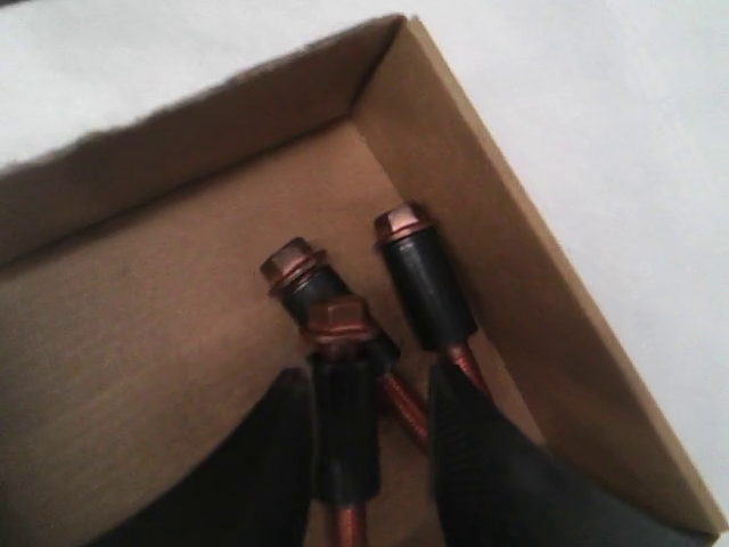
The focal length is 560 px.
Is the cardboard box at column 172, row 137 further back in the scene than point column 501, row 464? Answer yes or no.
Yes

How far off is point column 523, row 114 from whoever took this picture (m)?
0.204 m

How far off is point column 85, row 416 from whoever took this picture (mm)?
143 mm

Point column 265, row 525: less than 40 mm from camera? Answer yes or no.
No

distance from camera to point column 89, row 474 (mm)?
141 mm

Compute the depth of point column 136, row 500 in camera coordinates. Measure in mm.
143 mm

